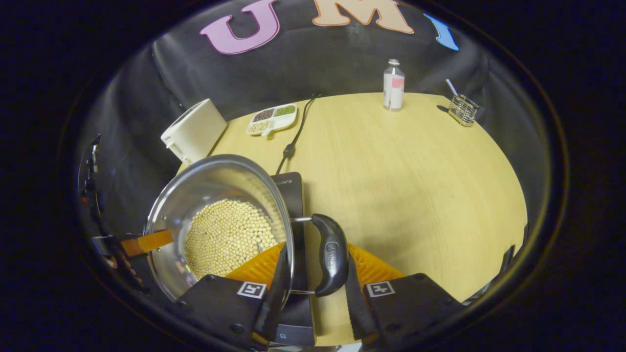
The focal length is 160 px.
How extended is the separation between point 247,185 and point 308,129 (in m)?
0.285

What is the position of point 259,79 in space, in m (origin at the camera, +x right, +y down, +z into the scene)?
(-0.201, -0.431, 0.454)

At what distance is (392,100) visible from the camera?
0.374 meters

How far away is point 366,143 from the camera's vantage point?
0.347m

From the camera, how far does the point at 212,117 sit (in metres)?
0.428

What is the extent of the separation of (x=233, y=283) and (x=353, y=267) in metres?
0.082

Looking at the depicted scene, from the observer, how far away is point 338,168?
0.319m

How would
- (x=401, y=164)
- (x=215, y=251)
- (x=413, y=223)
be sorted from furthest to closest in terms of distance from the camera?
(x=401, y=164) > (x=413, y=223) > (x=215, y=251)

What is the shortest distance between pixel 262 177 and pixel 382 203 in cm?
20.5

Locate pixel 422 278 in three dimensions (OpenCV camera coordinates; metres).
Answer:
(0.065, 0.067, 0.059)

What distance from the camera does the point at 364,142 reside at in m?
0.350

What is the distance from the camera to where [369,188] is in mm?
278

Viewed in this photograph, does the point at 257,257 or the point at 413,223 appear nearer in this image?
the point at 257,257

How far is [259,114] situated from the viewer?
49.4 centimetres

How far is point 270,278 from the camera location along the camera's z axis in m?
0.082

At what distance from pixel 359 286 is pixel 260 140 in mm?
448

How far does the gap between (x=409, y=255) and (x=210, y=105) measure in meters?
0.700

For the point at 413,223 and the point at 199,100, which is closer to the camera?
the point at 413,223

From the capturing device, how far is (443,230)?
19.5 cm

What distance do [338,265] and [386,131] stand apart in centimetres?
37.6

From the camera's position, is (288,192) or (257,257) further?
(288,192)

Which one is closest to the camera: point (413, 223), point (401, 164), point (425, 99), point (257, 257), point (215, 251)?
point (257, 257)

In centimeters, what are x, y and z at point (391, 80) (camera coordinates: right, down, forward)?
(21.6, -31.4, 31.5)
